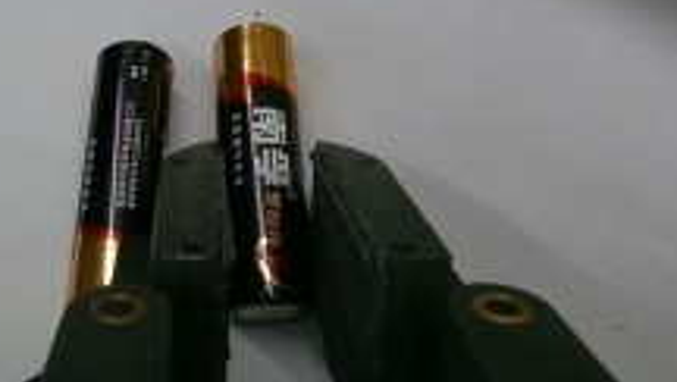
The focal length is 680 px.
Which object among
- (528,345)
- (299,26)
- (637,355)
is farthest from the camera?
(299,26)

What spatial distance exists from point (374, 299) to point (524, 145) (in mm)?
60

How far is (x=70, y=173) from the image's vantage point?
114 millimetres

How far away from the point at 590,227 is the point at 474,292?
51 millimetres

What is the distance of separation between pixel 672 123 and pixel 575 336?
0.070 m

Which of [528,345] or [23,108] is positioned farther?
[23,108]

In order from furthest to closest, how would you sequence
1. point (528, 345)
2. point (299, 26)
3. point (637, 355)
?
point (299, 26) > point (637, 355) > point (528, 345)

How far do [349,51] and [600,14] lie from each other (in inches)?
1.78

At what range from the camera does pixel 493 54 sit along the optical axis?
0.127 metres

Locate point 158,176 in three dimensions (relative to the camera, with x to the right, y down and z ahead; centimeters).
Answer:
(-2.5, -0.2, 9.3)

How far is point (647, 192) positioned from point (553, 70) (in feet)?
0.084

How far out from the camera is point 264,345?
9.9 cm

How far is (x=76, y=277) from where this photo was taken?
3.45 inches

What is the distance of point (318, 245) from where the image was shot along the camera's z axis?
8.8cm

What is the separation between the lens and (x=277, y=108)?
9.3 centimetres

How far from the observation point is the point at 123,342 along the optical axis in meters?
0.059

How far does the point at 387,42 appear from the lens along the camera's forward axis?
0.419 feet

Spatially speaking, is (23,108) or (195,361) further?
(23,108)

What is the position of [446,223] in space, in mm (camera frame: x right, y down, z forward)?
(16, 5, 114)

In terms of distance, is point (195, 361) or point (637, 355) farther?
point (637, 355)

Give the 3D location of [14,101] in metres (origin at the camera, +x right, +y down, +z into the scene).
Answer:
(-0.061, -0.017, 0.120)

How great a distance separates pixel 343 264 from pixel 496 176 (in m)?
0.048

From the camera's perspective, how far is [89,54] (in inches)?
4.91
